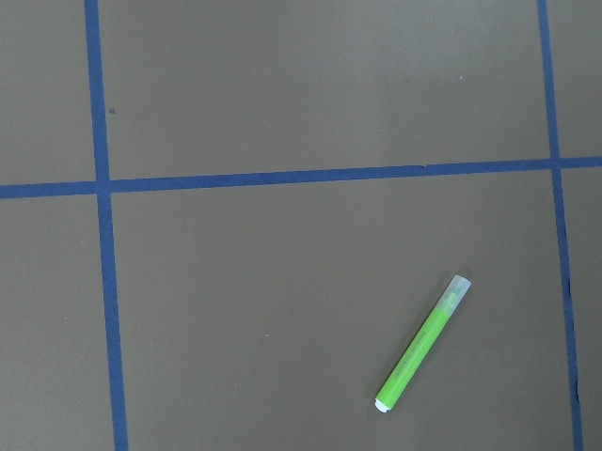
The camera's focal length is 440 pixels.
Can you measure the point at [293, 335] to the point at [289, 29] in centimetres?
Answer: 25.9 cm
Depth estimate for the point at [165, 86], please. Answer in centimetres.
Answer: 35.1 cm
how far away is the point at [587, 18] from the camera in this shot
Answer in centimetres.
Answer: 42.5 cm
Can you measure the point at [165, 86] to the point at [587, 18] in centimetres?
Answer: 40.8 cm
how far away is the point at [273, 435] from the point at [165, 205]
Answer in centimetres.
Answer: 20.8 cm
